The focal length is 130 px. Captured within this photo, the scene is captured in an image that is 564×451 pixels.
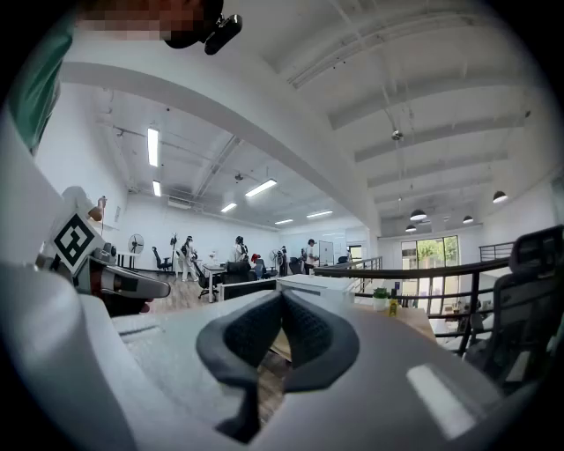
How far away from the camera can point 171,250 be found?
4.304m

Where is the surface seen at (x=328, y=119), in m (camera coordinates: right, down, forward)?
(0.968, -2.239, 2.310)

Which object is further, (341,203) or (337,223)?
(337,223)

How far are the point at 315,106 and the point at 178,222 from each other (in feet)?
19.896

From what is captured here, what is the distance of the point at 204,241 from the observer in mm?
5142

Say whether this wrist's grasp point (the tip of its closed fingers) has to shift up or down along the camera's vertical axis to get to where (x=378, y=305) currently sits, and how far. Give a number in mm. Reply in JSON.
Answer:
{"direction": "down", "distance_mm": 519}

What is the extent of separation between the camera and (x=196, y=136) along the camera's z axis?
224.5cm

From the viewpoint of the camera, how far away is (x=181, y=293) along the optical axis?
2.448m

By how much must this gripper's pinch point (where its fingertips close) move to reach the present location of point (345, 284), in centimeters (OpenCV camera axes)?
(33.4, 26.3, 51.9)

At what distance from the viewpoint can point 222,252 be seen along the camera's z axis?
5456 millimetres

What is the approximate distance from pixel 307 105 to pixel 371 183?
347.6cm

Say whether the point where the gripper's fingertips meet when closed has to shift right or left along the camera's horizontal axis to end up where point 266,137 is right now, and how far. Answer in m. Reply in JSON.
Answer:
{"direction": "left", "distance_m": 0.143}

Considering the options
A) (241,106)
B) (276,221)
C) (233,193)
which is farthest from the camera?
(276,221)

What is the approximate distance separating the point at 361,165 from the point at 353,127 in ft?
4.381

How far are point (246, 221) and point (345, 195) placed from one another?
4.813m

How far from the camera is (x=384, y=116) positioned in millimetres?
1823

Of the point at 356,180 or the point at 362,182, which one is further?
the point at 362,182

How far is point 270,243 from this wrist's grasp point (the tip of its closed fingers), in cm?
594.3

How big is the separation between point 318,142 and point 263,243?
4899 millimetres

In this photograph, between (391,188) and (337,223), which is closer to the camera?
(391,188)

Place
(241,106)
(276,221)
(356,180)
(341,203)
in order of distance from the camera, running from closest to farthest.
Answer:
(241,106)
(341,203)
(356,180)
(276,221)

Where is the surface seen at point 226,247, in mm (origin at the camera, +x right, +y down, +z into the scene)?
(-2505, 1066, 5632)

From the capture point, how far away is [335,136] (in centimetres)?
245.9

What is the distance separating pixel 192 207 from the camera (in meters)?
5.011

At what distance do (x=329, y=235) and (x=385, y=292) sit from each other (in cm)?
511.6

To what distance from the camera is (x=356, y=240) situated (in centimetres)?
513.8

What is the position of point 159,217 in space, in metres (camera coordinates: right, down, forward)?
(-4.910, -0.284, 4.173)
